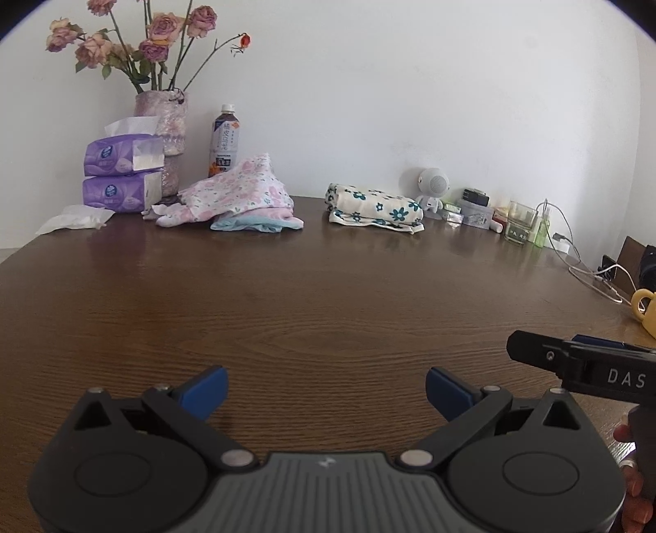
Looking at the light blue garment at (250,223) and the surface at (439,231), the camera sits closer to the light blue garment at (250,223).
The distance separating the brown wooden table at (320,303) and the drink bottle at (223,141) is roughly 510 millimetres.
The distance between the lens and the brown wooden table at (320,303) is 275 millimetres.
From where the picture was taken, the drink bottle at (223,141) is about 578 millimetres away.
